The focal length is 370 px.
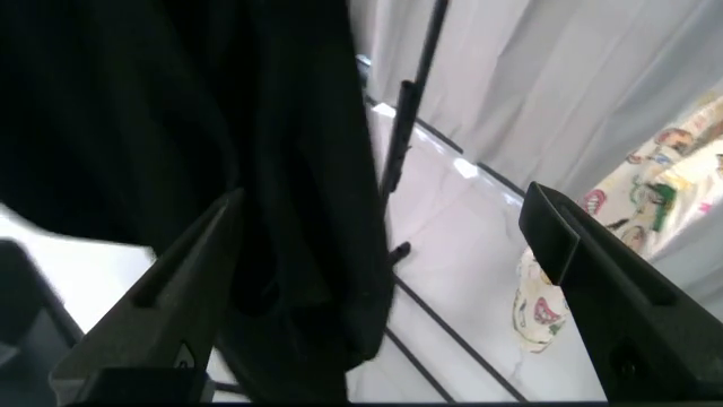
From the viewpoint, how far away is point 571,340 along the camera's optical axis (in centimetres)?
116.9

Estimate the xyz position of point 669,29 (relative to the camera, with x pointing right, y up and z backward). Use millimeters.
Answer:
(817, 459, -948)

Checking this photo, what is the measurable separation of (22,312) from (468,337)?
109.9 cm

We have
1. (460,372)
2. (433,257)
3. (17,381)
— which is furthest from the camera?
(433,257)

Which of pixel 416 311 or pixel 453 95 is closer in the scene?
pixel 416 311

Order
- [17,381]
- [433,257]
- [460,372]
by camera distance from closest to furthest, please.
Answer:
1. [17,381]
2. [460,372]
3. [433,257]

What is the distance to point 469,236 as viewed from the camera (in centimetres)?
138.2

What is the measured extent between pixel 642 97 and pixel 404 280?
35.54 inches

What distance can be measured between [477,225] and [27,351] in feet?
4.39

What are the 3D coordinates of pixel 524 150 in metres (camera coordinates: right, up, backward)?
(0.655, 0.210, -1.442)

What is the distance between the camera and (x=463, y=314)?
3.904ft

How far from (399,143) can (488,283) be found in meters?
0.76

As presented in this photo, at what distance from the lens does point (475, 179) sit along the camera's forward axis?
5.122ft

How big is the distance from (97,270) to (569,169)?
1.64m

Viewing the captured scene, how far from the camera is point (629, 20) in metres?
1.00

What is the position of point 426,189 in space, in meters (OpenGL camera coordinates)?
(0.275, 0.060, -1.502)

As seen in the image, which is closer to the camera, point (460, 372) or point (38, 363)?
point (38, 363)

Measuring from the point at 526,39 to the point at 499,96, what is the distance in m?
0.23

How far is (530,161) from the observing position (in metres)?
1.45

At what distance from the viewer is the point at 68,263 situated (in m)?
1.12

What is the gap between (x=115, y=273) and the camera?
1.12m

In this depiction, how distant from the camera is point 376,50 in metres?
1.57

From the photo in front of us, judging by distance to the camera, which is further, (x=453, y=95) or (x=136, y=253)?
(x=453, y=95)
